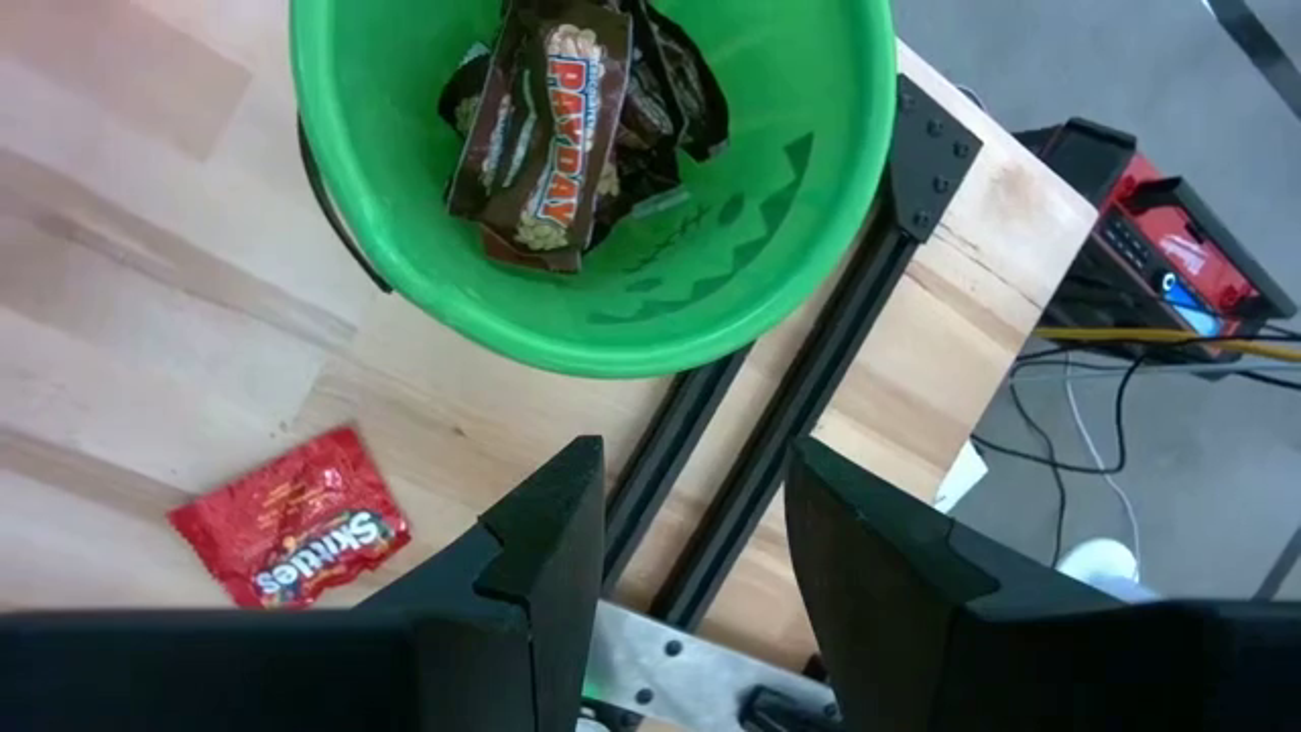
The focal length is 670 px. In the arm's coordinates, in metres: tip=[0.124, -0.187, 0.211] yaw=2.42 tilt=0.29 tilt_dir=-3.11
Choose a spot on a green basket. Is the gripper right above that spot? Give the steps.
Green basket: pixel (702, 271)
Where the gripper would land: (619, 377)
Error right in the picture ≈ 0.039 m
Error up in the picture ≈ 0.029 m
Picture right, in the arm's axes = (cos(yaw), sin(yaw)) = (cos(2.42), sin(2.42)) = (-0.751, 0.661)
Picture up, in the arm's axes = (-sin(yaw), cos(yaw)) = (-0.661, -0.751)
Move = error right × picture right + error up × picture up = 0.039 × (-0.751, 0.661) + 0.029 × (-0.661, -0.751) = (-0.048, 0.004) m
Goal = tip + move = (0.124, -0.187) + (-0.048, 0.004) = (0.076, -0.183) m
Distance to move = √((-0.048)² + 0.004²) = 0.048 m
Lined up (within 0.02 m)? 0.048 ≥ 0.02, so no
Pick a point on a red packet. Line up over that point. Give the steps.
Red packet: pixel (299, 525)
Where the gripper would land: (619, 377)
Error right in the picture ≈ -0.128 m
Error up in the picture ≈ -0.086 m
Picture right, in the arm's axes = (cos(yaw), sin(yaw)) = (cos(2.42), sin(2.42)) = (-0.751, 0.661)
Picture up, in the arm's axes = (-sin(yaw), cos(yaw)) = (-0.661, -0.751)
Move = error right × picture right + error up × picture up = -0.128 × (-0.751, 0.661) + (-0.086) × (-0.661, -0.751) = (0.153, -0.020) m
Goal = tip + move = (0.124, -0.187) + (0.153, -0.020) = (0.277, -0.207) m
Distance to move = √(0.153² + (-0.020)²) = 0.154 m
Lined up before moving (within 0.02 m)? 0.154 ≥ 0.02, so no
